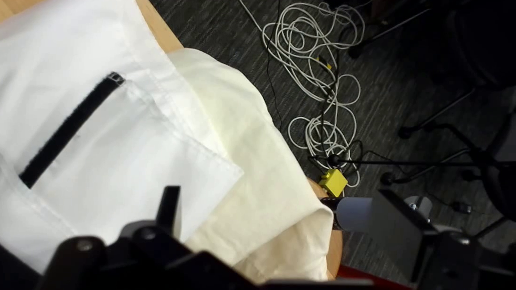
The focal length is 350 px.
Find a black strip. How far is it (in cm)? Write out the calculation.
Position in the image: (41, 161)
Edges: (23, 182), (118, 74)
Span in pixels = √((118 − 23)² + (182 − 74)²) = 144 px
Real span ≈ 9.3 cm
Depth = focal length × real span ÷ span in pixels = 350 × 9.3 ÷ 144 = 22.6 cm
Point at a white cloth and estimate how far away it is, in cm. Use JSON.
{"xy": [3, 80], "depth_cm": 25.6}
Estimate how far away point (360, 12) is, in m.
1.77
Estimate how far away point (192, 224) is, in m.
0.27
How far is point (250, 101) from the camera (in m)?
0.34
